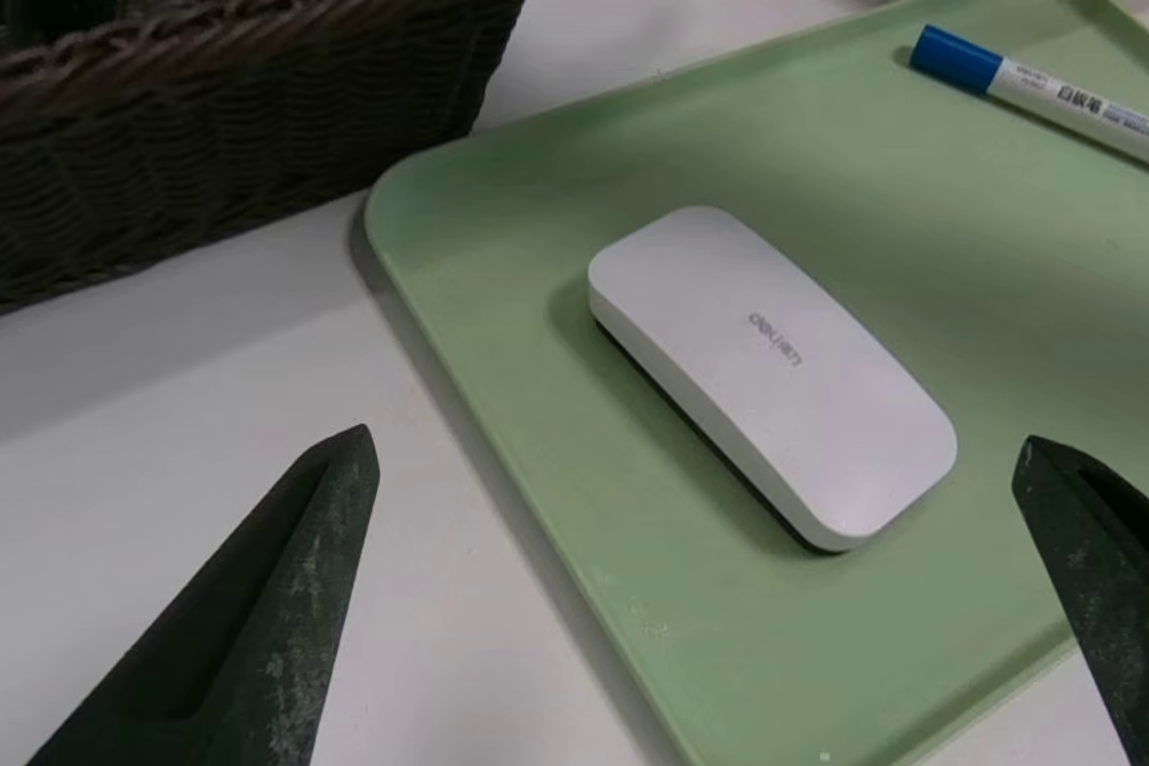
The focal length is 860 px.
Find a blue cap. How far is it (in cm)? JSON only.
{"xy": [951, 57], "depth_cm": 38.0}
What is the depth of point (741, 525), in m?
0.274
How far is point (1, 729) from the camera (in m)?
0.228
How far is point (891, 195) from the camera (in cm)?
35.2
